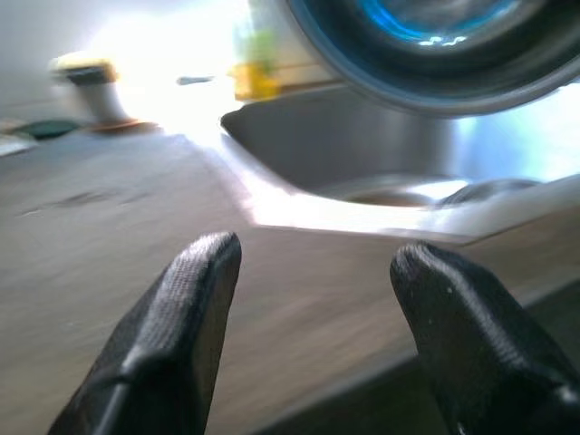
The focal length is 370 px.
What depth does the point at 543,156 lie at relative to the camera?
516 mm

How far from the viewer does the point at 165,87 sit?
1.876 feet

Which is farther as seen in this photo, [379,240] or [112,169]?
[112,169]

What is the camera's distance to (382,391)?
11.3 centimetres

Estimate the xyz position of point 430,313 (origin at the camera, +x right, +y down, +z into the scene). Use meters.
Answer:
(0.030, 0.021, 0.082)

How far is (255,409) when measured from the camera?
9.8 centimetres

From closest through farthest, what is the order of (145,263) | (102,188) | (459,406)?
(459,406) < (145,263) < (102,188)

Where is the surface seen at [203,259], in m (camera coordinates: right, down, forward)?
(-0.019, 0.009, 0.078)

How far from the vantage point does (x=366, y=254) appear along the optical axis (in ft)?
0.522

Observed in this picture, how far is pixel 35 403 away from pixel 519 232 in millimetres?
190

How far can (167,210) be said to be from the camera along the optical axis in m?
0.220

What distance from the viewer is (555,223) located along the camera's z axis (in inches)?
6.68

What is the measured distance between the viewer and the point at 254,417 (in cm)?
9.6

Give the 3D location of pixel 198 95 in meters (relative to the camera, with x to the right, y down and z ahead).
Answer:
(-0.147, -0.187, 0.563)

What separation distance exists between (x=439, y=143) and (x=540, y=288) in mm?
559

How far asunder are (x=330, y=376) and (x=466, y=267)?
0.171 feet

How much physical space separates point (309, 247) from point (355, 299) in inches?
1.62

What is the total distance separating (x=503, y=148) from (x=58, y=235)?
0.590 m

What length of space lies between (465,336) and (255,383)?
0.062 meters

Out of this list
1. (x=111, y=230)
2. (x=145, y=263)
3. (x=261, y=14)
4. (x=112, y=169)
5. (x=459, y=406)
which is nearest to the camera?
(x=459, y=406)

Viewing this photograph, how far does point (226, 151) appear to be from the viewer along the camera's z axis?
32.4 centimetres

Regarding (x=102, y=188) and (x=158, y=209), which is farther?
(x=102, y=188)
